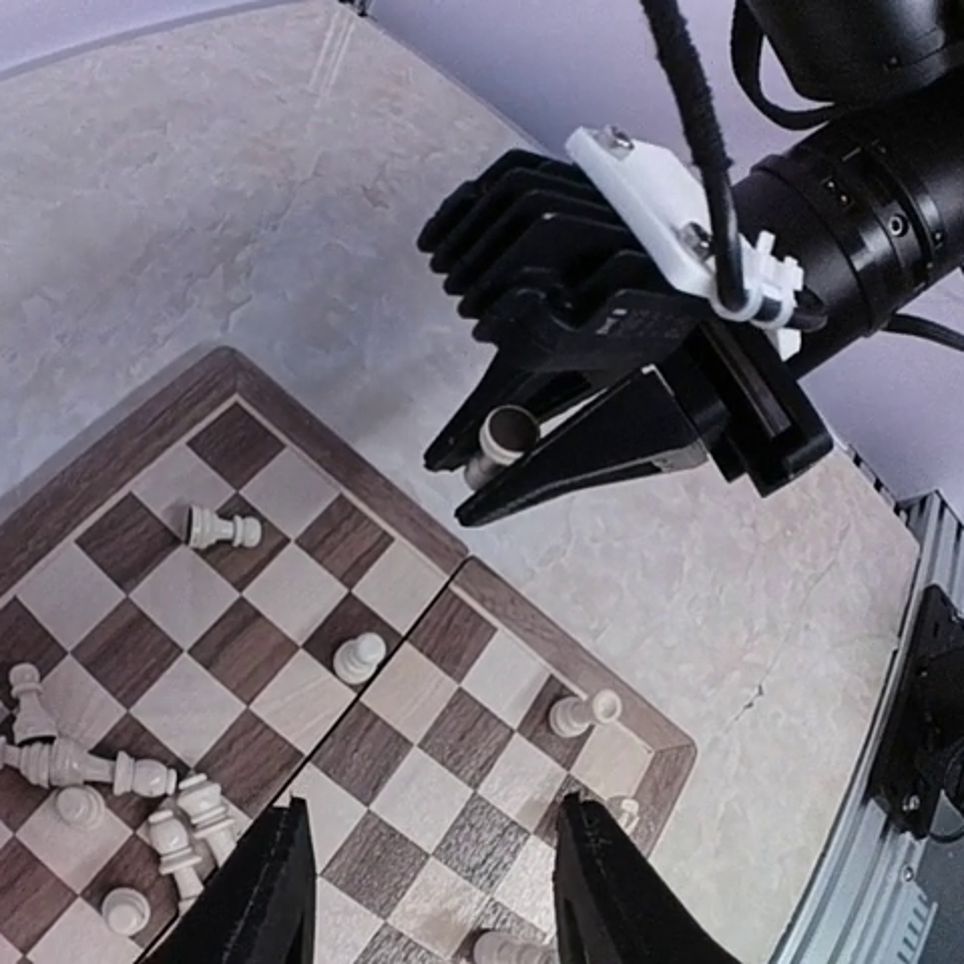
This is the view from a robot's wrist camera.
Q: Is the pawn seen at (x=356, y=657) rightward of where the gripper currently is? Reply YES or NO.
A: NO
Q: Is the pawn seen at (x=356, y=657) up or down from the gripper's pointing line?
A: For pointing at the pawn seen at (x=356, y=657), the required vertical shift in the gripper frame is down.
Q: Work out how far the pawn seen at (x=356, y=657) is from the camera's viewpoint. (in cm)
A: The pawn seen at (x=356, y=657) sits about 24.3 cm away.
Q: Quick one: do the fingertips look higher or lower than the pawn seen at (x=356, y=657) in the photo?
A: The fingertips are lower in the photo.
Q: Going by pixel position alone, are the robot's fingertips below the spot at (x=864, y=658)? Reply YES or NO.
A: YES.
